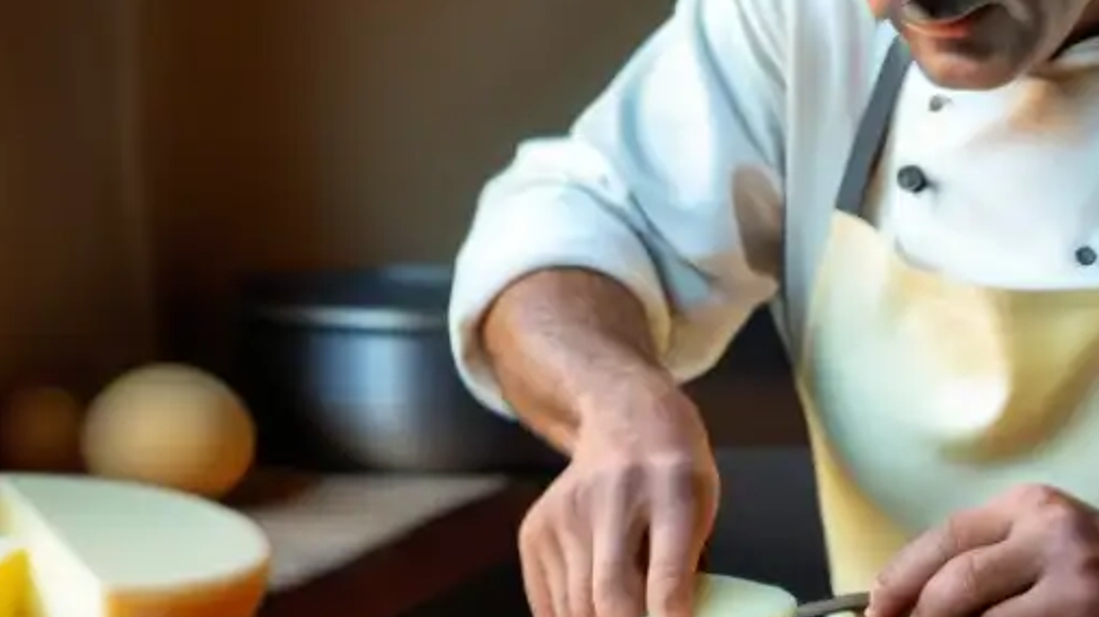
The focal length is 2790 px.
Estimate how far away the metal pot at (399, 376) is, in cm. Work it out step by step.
Opposite edges: (276, 445), (543, 445)
True span ≈ 30.3 cm
Span in pixels = 543 − 276 = 267 px
Depth = focal length × true span / span in pixels = 2790 × 30.3 / 267 = 316.6 cm
